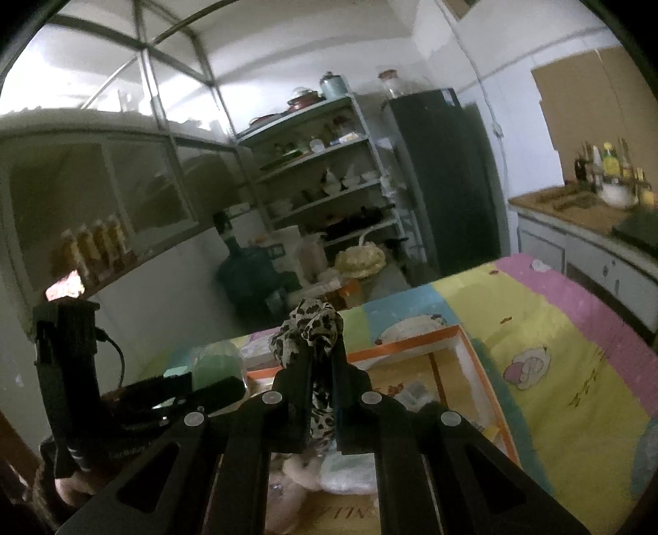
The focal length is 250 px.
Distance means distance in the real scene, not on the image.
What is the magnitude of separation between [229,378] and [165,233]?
106.7 centimetres

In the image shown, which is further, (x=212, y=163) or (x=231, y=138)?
(x=231, y=138)

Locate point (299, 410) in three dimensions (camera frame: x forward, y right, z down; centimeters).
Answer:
(7.6, -0.8, 4.3)

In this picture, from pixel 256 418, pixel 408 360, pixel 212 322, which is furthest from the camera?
pixel 212 322

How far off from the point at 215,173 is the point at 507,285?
1.822 metres

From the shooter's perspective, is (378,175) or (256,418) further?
(378,175)

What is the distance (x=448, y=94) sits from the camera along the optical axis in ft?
4.160

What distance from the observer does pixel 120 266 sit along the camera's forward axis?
1.926 feet

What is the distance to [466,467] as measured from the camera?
4.5 centimetres

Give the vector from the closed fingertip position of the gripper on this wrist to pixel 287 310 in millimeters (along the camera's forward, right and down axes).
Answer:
(1004, -165, 93)

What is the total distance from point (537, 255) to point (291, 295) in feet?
3.710

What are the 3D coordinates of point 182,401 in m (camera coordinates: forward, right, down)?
(0.131, -0.090, 0.076)

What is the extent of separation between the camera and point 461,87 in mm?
1377

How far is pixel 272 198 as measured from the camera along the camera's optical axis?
6.943 ft

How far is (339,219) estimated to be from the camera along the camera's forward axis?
2.039m

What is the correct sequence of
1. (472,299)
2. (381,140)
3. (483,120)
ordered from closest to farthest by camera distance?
(472,299)
(483,120)
(381,140)

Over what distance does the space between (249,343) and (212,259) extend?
77.5 cm

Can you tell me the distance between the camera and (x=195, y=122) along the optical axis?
4.985ft

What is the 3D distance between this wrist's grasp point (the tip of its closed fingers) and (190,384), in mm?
139

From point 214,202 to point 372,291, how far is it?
1.122 m

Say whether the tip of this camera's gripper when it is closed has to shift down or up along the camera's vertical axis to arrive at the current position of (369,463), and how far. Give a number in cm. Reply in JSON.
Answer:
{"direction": "down", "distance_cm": 8.4}

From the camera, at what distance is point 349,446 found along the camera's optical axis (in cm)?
6.5

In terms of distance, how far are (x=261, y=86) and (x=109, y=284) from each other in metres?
2.278

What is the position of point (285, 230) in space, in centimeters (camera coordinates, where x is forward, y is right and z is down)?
(137.8, -21.0, -28.3)

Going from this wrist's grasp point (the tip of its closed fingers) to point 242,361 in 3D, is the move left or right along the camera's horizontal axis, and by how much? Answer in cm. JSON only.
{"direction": "left", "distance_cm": 6.4}

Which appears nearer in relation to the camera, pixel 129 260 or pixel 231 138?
pixel 129 260

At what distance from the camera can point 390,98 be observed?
5.646 feet
